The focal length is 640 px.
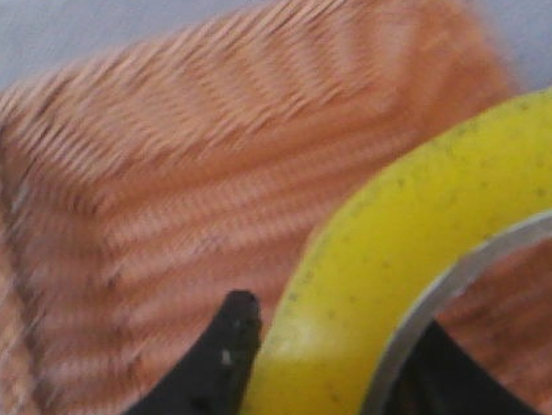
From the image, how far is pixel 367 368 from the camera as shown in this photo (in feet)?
0.253

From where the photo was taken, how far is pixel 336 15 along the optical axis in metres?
0.294

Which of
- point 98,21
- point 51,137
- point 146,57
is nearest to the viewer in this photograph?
point 146,57

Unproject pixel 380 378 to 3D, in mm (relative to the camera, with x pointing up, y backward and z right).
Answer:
(-20, -78, 13)

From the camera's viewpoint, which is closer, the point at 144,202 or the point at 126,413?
the point at 126,413

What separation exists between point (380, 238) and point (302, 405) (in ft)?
0.070

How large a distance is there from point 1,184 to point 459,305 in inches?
8.30

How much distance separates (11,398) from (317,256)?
0.222 meters

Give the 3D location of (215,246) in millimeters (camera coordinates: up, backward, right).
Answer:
(-19, -323, -30)

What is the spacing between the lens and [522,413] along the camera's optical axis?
0.232 ft

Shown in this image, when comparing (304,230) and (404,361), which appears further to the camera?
(304,230)

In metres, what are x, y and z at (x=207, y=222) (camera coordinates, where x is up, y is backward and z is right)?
(-0.007, -0.327, -0.034)

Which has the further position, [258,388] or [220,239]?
[220,239]

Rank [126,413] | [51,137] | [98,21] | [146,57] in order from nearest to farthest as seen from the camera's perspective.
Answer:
[126,413], [146,57], [51,137], [98,21]

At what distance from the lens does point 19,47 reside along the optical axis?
382 millimetres

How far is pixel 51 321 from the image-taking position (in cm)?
28.9

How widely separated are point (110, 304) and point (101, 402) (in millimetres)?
47

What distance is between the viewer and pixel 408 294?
76mm

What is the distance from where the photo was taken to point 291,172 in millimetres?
326

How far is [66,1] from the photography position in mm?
386

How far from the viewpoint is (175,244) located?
1.072 feet

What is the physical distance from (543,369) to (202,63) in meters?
0.201

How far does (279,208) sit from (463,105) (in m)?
0.101
